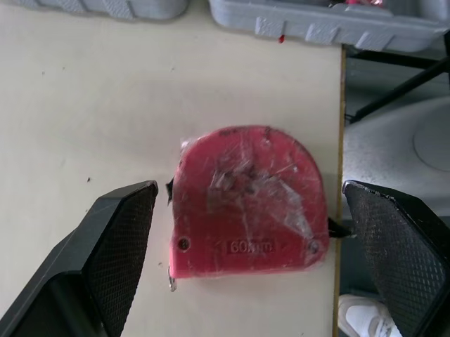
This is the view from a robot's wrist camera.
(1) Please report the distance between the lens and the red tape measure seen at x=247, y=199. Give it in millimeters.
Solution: 96mm
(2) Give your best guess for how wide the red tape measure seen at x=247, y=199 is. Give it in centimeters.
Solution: 5.4cm
